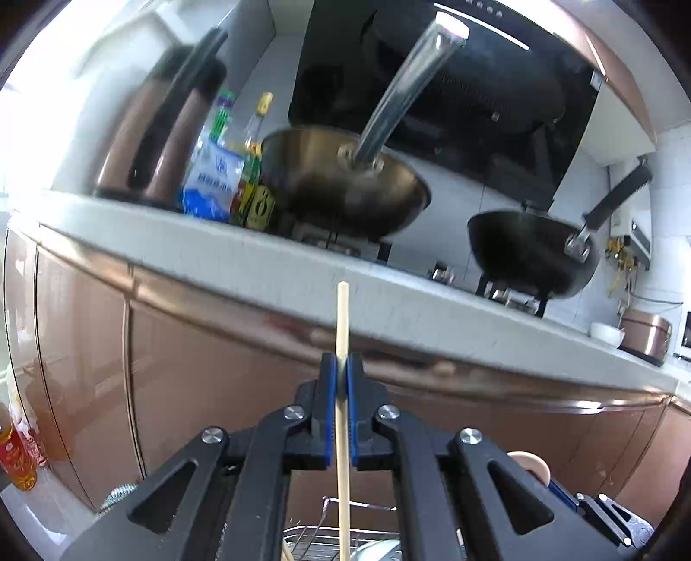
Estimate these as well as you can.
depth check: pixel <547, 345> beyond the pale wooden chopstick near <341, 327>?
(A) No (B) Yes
B
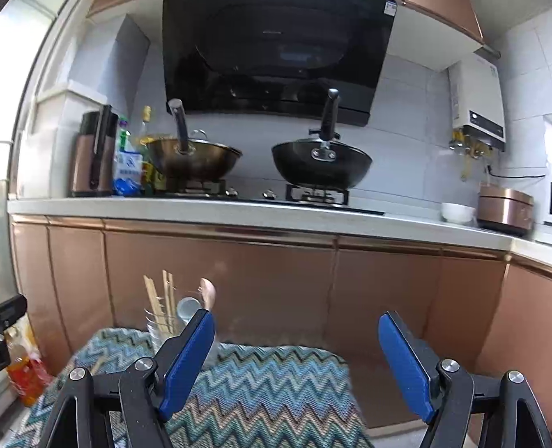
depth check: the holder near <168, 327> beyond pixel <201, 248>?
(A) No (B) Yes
A
